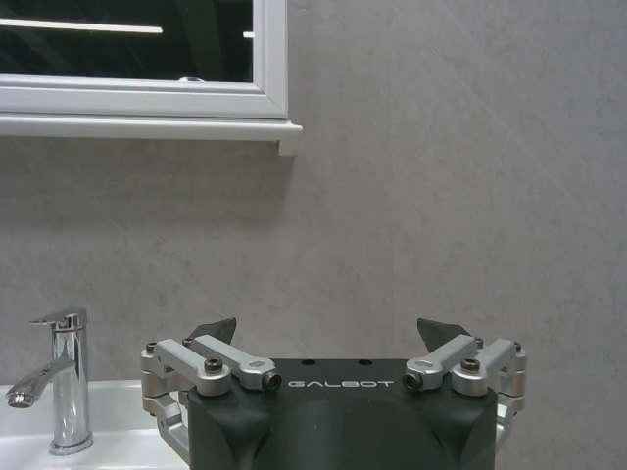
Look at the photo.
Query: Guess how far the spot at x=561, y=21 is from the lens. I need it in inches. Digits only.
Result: 27.4
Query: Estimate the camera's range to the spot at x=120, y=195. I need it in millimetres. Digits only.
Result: 617
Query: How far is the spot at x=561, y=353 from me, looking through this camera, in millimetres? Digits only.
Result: 683
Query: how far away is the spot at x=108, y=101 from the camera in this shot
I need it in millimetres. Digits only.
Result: 515
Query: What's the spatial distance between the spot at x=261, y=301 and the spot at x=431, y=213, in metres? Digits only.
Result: 0.331
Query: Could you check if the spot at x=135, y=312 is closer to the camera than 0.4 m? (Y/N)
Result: N
